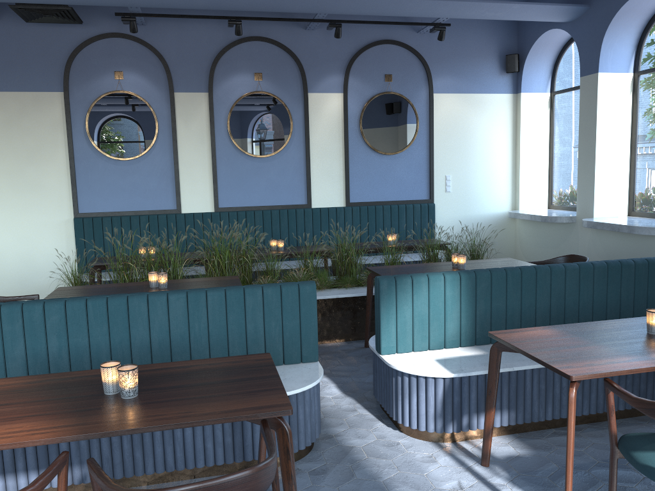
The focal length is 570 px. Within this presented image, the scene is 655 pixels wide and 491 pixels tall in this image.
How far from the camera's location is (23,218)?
6952 millimetres

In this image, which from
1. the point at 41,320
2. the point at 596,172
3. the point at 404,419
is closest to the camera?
the point at 41,320

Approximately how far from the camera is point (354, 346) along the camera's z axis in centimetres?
531

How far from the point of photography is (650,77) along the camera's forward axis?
6.43 metres

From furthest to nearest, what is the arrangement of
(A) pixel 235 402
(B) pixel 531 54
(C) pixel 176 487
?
(B) pixel 531 54 > (A) pixel 235 402 > (C) pixel 176 487

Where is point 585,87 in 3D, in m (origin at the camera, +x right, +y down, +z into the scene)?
(3.08, -1.88, 6.77)

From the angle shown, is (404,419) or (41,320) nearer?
(41,320)

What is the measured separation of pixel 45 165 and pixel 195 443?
522cm

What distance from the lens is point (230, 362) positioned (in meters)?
2.63

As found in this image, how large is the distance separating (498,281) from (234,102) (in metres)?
4.78

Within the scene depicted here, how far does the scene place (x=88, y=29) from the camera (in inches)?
270

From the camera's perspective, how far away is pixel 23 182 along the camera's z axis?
6907 millimetres

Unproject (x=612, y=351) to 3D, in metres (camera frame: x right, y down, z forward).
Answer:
(1.32, 0.49, 2.62)

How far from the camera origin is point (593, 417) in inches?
141

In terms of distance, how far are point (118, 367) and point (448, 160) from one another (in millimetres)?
6607

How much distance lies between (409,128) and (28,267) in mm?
5276

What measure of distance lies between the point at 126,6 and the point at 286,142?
8.28ft

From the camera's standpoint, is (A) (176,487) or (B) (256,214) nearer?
(A) (176,487)

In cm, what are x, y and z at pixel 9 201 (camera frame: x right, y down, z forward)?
(-386, -54, 690)

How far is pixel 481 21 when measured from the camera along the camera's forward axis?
313 inches

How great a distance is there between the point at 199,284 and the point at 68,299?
1.42 m

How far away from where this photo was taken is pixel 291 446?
2.10 meters

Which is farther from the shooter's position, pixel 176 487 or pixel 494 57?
pixel 494 57
